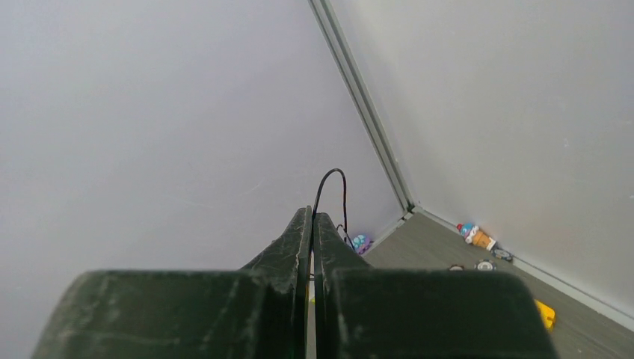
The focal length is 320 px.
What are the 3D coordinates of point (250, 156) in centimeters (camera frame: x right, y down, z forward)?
(-14.4, -5.0, 67.8)

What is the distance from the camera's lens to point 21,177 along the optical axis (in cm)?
52.2

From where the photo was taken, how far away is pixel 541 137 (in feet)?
1.396

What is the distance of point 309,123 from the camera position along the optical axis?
710mm

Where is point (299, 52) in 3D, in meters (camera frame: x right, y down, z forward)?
(-0.039, -0.259, 0.653)

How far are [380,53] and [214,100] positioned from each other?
32.6 cm

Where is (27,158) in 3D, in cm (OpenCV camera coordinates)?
(-47.2, -3.6, 51.8)

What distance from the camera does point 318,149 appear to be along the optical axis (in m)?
0.742

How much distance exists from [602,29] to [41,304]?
2.997 feet

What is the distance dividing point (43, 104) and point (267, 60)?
1.229 feet

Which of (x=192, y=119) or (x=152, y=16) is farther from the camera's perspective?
(x=192, y=119)

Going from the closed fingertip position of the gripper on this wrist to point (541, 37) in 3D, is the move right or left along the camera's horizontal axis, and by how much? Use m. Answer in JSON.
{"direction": "right", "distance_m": 0.247}

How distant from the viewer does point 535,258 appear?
1.935 ft

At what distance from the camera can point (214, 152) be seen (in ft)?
2.109

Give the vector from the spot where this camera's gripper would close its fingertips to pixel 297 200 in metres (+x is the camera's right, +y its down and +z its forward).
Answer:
(-0.048, 0.029, 0.610)

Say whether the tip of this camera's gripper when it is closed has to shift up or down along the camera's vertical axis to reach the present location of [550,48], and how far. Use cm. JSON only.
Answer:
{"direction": "up", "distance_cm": 16.1}

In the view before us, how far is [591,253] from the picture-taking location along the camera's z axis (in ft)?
1.553

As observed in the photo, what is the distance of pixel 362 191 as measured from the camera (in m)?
0.836

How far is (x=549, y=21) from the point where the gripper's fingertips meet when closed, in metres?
0.356

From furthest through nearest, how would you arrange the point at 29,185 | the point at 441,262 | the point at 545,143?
the point at 441,262 → the point at 29,185 → the point at 545,143

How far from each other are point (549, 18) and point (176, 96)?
0.557 m

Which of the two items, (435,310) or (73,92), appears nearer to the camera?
(435,310)

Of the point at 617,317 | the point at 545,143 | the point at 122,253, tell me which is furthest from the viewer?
the point at 122,253

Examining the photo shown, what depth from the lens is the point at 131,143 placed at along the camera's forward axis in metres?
0.575

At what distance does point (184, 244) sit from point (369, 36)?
0.557 m

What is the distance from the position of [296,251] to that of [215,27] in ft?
1.941

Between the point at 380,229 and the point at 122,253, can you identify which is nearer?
the point at 122,253
